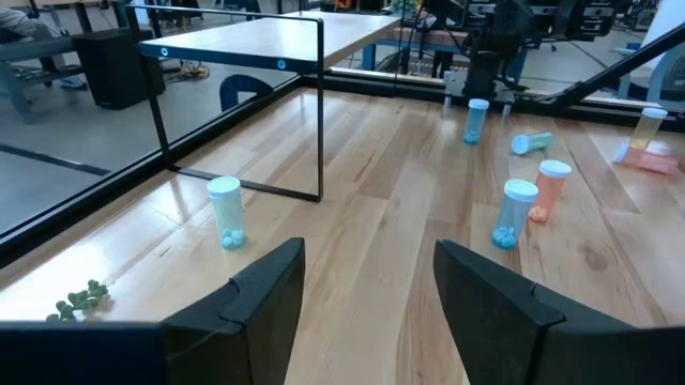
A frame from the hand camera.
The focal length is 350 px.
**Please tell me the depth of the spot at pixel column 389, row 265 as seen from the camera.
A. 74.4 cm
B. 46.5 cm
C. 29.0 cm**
C. 29.0 cm

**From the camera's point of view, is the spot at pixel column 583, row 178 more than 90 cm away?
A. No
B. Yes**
A. No

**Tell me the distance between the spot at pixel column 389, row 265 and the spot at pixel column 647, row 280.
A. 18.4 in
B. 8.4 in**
B. 8.4 in

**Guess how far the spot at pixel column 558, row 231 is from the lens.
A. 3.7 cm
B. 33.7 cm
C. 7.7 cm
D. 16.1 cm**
B. 33.7 cm

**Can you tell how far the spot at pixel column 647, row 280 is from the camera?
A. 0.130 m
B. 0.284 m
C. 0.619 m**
B. 0.284 m

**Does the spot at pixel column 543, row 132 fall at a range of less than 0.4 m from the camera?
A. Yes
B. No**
B. No

